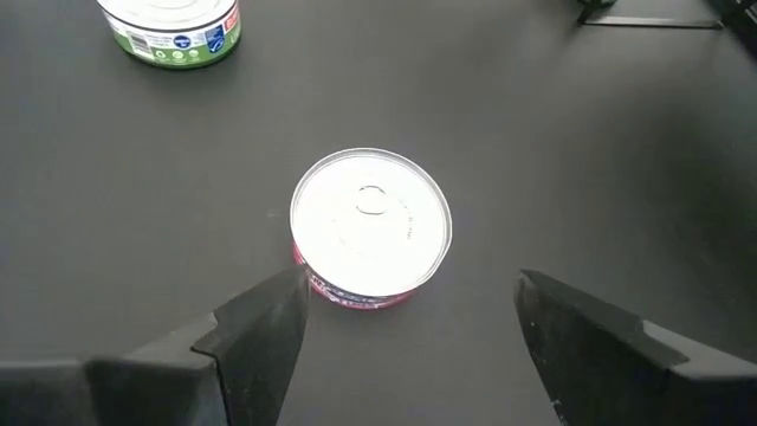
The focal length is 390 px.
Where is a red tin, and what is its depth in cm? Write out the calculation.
Location: (369, 227)
Edge pixels: (323, 157), (412, 290)
Size in pixels = √((412 - 323)² + (290 - 157)²) = 160 px
Actual size ≈ 8.5 cm
Depth = focal length × actual size / size in pixels = 390 × 8.5 / 160 = 20.7 cm
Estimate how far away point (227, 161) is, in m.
0.236
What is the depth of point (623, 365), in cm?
6.6
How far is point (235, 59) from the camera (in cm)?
27.4
